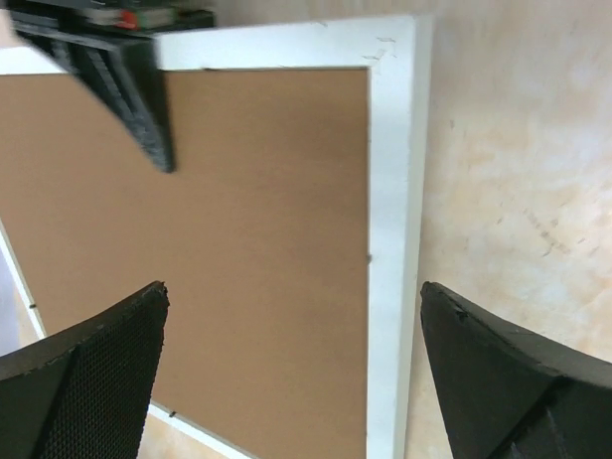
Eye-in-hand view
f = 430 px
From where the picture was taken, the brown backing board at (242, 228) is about 25.9 centimeters away.
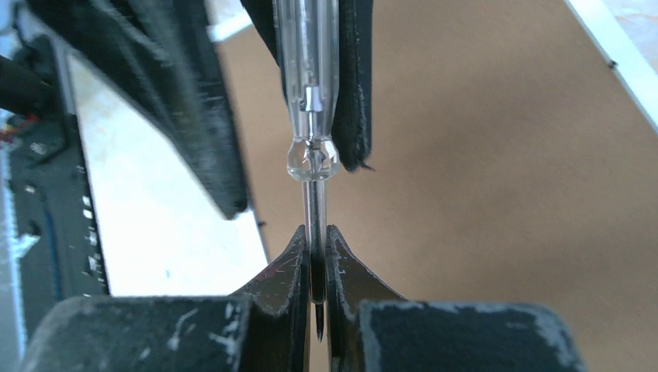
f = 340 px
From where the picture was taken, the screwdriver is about 8.1 centimeters away.
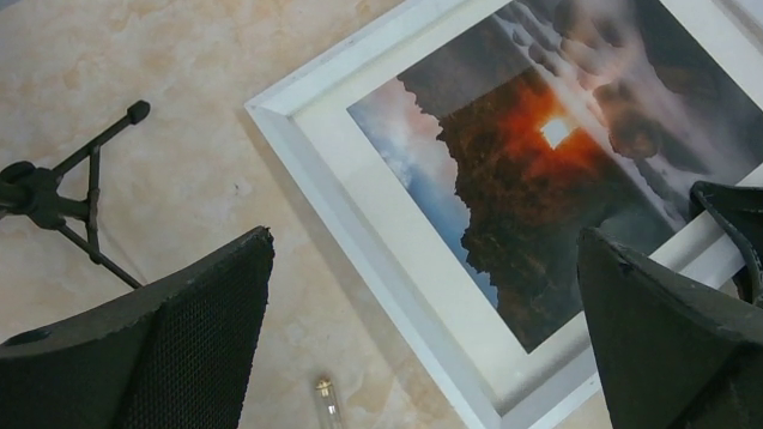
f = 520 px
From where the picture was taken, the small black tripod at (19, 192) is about 33.2 centimeters away.
